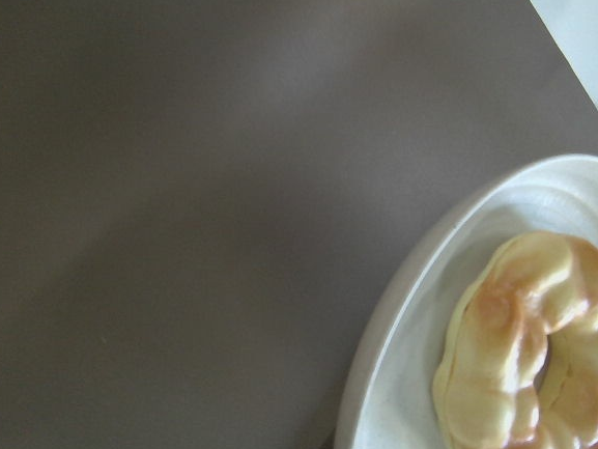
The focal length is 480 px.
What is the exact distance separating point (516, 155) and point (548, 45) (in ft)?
0.289

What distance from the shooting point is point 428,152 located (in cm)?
30.7

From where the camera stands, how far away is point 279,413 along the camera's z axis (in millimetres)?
269

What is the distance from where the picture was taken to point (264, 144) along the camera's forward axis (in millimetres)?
265

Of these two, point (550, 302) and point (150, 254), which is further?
point (150, 254)

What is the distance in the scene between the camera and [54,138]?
0.740 ft

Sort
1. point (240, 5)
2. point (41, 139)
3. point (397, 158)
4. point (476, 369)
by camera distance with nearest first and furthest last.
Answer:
point (476, 369) → point (41, 139) → point (240, 5) → point (397, 158)

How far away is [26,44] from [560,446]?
0.930 feet

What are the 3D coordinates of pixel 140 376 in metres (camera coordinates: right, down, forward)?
(-0.079, 0.076, 0.240)

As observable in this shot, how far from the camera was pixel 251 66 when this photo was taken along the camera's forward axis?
10.32 inches

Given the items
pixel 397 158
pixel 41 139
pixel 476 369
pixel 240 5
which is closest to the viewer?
pixel 476 369

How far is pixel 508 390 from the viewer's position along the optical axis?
0.162m

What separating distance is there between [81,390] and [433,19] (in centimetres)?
29.5

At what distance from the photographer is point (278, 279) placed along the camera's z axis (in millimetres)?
268

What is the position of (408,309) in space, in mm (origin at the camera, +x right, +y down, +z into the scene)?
(38, 30, 168)

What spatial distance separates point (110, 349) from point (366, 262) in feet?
0.485

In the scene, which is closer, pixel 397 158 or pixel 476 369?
pixel 476 369

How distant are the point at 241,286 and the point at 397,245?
101 mm

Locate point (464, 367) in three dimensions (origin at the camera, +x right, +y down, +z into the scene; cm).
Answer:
(5.7, 4.9, 16.6)

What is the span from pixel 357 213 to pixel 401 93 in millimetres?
81

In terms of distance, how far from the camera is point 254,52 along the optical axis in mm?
263

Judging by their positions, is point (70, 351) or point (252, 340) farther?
point (252, 340)

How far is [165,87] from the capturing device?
0.245 metres
